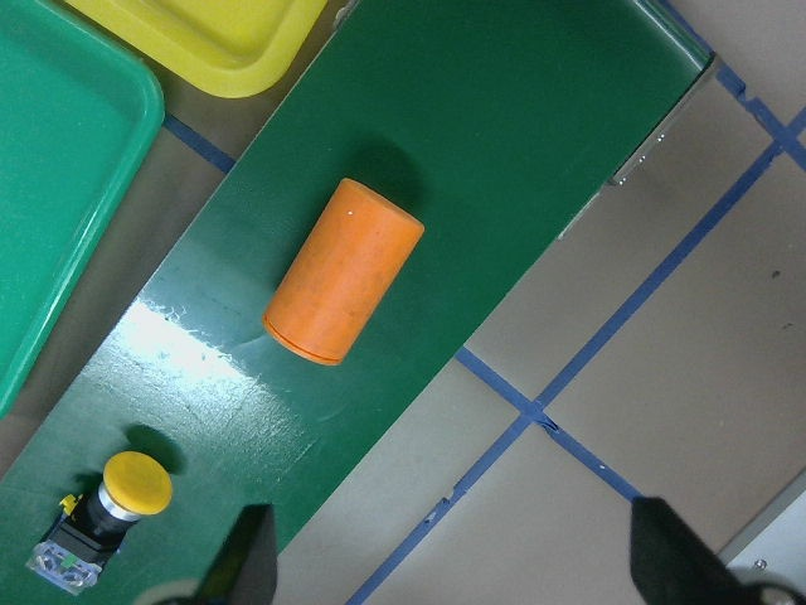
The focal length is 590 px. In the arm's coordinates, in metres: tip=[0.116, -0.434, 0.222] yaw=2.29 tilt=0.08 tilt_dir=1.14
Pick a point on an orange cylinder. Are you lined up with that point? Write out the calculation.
Orange cylinder: at (357, 248)
Where the gripper would land: (418, 356)
Error right in the picture: about -0.030 m
Error up in the picture: about 0.062 m
Picture right, in the arm's axes = (cos(yaw), sin(yaw)) = (cos(2.29), sin(2.29)) = (-0.659, 0.752)
Picture up, in the arm's axes = (-sin(yaw), cos(yaw)) = (-0.752, -0.659)
Move = error right * picture right + error up * picture up = -0.030 * (-0.659, 0.752) + 0.062 * (-0.752, -0.659) = (-0.027, -0.063) m
Target = tip + move = (0.116, -0.434) + (-0.027, -0.063) = (0.089, -0.497) m
Distance to move = sqrt((-0.027)^2 + (-0.063)^2) = 0.069 m
Lined up (within 0.02 m)? 0.069 >= 0.02, so no
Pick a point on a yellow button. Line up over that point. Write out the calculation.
Yellow button: at (135, 479)
Where the gripper would land: (418, 356)
Error right in the picture: about -0.154 m
Error up in the picture: about -0.062 m
Picture right, in the arm's axes = (cos(yaw), sin(yaw)) = (cos(2.29), sin(2.29)) = (-0.659, 0.752)
Picture up, in the arm's axes = (-sin(yaw), cos(yaw)) = (-0.752, -0.659)
Move = error right * picture right + error up * picture up = -0.154 * (-0.659, 0.752) + (-0.062) * (-0.752, -0.659) = (0.148, -0.075) m
Target = tip + move = (0.116, -0.434) + (0.148, -0.075) = (0.264, -0.509) m
Distance to move = sqrt(0.148^2 + (-0.075)^2) = 0.166 m
Lined up to begin with (within 0.02 m)? 0.166 >= 0.02, so no
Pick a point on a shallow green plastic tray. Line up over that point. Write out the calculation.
Shallow green plastic tray: at (79, 101)
Where the gripper would land: (418, 356)
Error right in the picture: about -0.191 m
Error up in the picture: about 0.143 m
Picture right, in the arm's axes = (cos(yaw), sin(yaw)) = (cos(2.29), sin(2.29)) = (-0.659, 0.752)
Picture up, in the arm's axes = (-sin(yaw), cos(yaw)) = (-0.752, -0.659)
Move = error right * picture right + error up * picture up = -0.191 * (-0.659, 0.752) + 0.143 * (-0.752, -0.659) = (0.018, -0.238) m
Target = tip + move = (0.116, -0.434) + (0.018, -0.238) = (0.134, -0.672) m
Distance to move = sqrt(0.018^2 + (-0.238)^2) = 0.239 m
Lined up to begin with (within 0.02 m)? 0.239 >= 0.02, so no
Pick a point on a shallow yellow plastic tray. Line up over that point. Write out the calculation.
Shallow yellow plastic tray: at (231, 47)
Where the gripper would land: (418, 356)
Error right in the picture: about -0.102 m
Error up in the picture: about 0.172 m
Picture right, in the arm's axes = (cos(yaw), sin(yaw)) = (cos(2.29), sin(2.29)) = (-0.659, 0.752)
Picture up, in the arm's axes = (-sin(yaw), cos(yaw)) = (-0.752, -0.659)
Move = error right * picture right + error up * picture up = -0.102 * (-0.659, 0.752) + 0.172 * (-0.752, -0.659) = (-0.062, -0.190) m
Target = tip + move = (0.116, -0.434) + (-0.062, -0.190) = (0.054, -0.624) m
Distance to move = sqrt((-0.062)^2 + (-0.190)^2) = 0.200 m
Lined up to begin with (within 0.02 m)? 0.200 >= 0.02, so no
